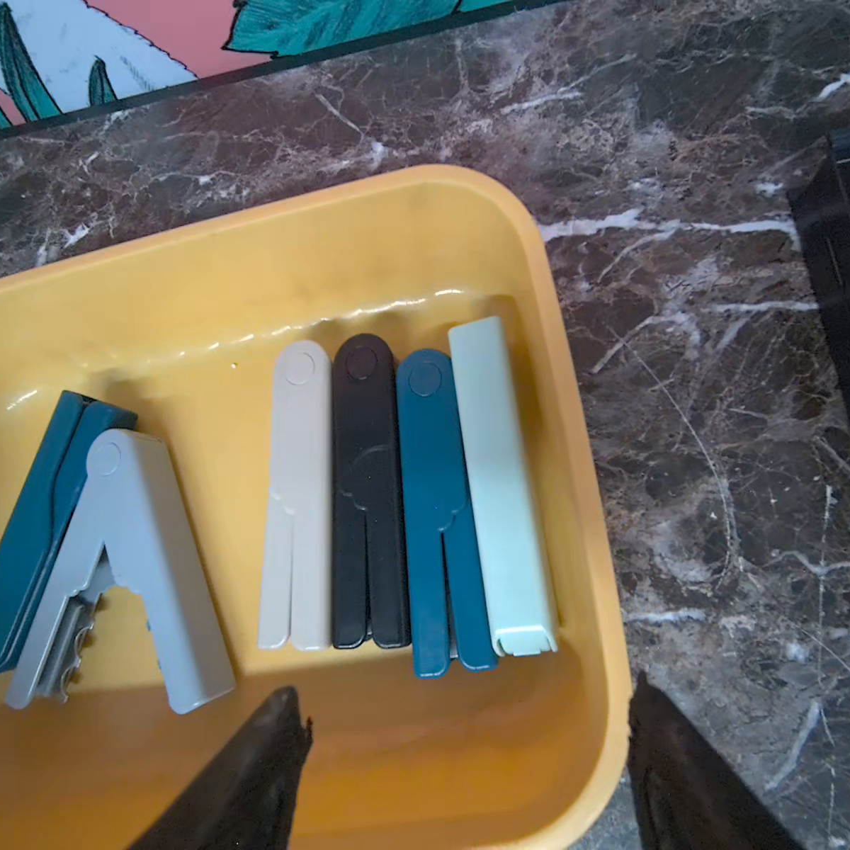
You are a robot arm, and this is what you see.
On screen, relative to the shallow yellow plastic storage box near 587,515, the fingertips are lower.
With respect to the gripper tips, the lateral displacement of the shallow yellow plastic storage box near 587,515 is 4.4cm to the right.
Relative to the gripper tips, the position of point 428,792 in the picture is lower.
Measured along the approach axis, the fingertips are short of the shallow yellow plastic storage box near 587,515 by 7.8cm.
